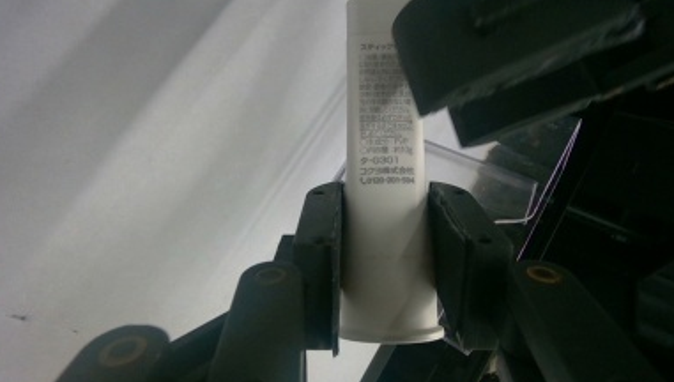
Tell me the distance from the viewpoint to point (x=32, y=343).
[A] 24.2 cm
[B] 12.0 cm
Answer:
B
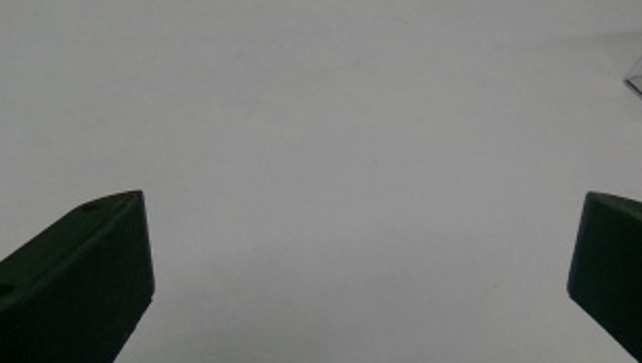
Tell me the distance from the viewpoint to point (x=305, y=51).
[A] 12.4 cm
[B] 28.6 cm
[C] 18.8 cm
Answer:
B
